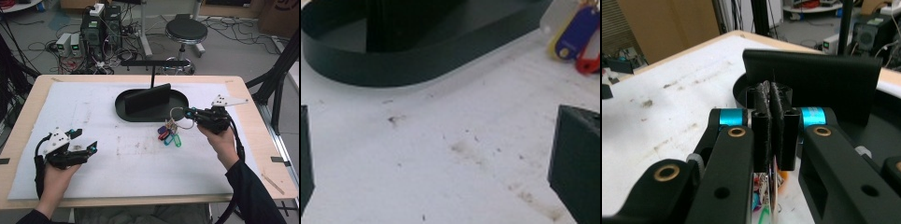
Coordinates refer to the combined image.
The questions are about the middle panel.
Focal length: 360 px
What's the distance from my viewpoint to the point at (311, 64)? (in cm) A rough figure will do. Looks like 29 cm.
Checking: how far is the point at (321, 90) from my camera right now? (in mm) I'd say 275 mm.
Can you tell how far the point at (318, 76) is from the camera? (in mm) The point at (318, 76) sits about 290 mm away.
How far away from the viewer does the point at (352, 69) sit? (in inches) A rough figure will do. The depth is 11 in.
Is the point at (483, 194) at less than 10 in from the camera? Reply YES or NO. YES
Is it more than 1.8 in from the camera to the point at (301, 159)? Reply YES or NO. YES
